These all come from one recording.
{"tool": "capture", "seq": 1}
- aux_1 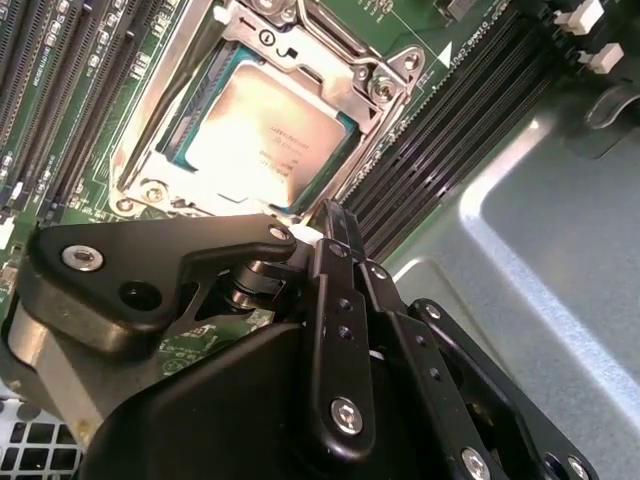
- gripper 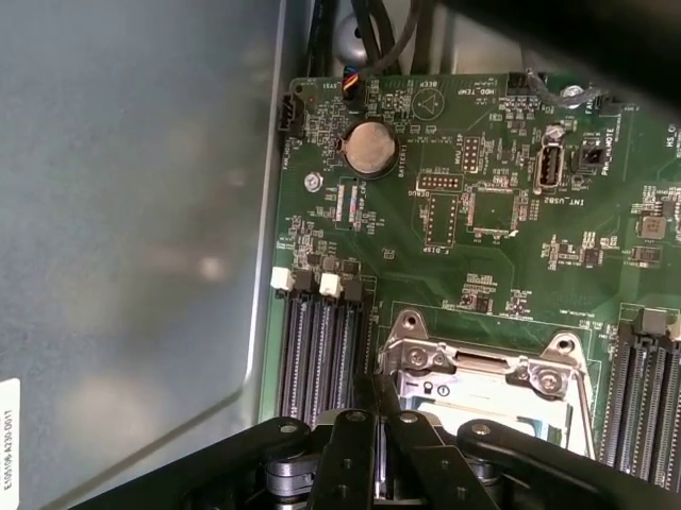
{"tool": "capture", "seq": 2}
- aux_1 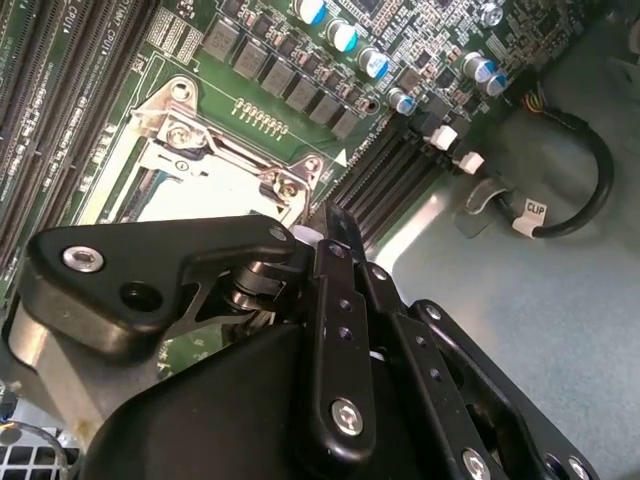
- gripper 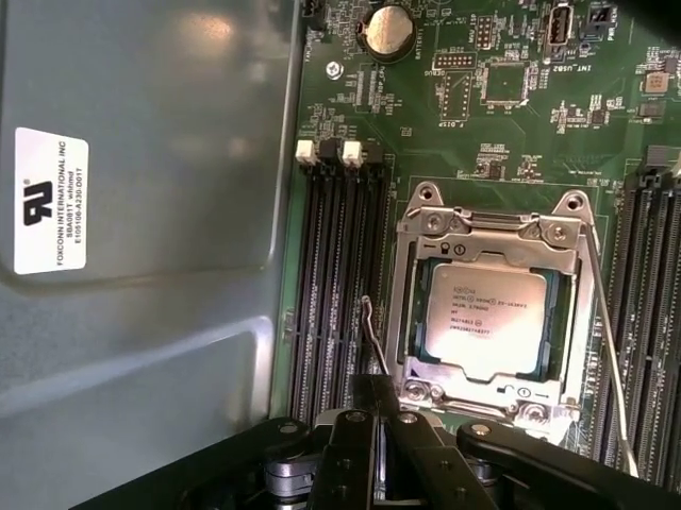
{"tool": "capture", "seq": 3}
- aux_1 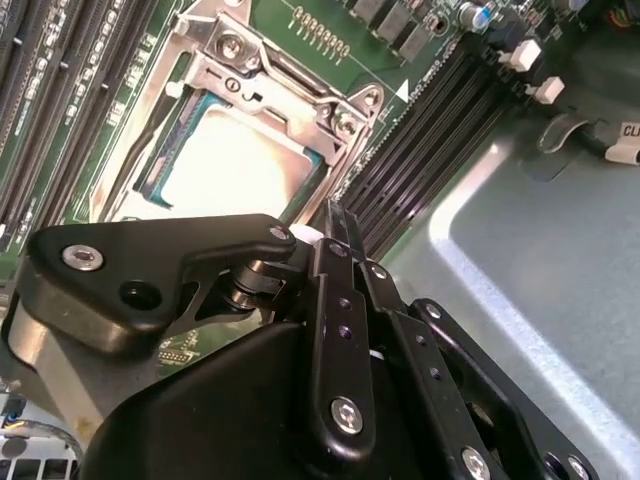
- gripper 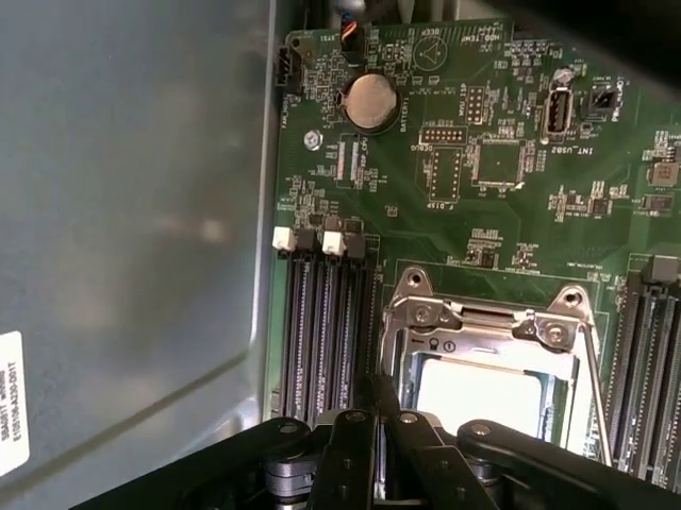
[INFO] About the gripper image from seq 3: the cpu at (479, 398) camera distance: 152 millimeters
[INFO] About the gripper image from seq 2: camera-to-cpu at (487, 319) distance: 161 millimeters
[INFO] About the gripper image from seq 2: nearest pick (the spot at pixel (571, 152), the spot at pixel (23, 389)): the spot at pixel (23, 389)
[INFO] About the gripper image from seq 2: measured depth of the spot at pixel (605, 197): 155 millimeters
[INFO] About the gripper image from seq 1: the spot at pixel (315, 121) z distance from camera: 175 millimeters
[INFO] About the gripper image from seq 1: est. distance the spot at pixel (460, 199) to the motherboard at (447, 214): 7 millimeters
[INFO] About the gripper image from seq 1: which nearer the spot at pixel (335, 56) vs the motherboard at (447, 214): the motherboard at (447, 214)
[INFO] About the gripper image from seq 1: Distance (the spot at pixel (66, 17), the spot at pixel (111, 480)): 116 millimeters
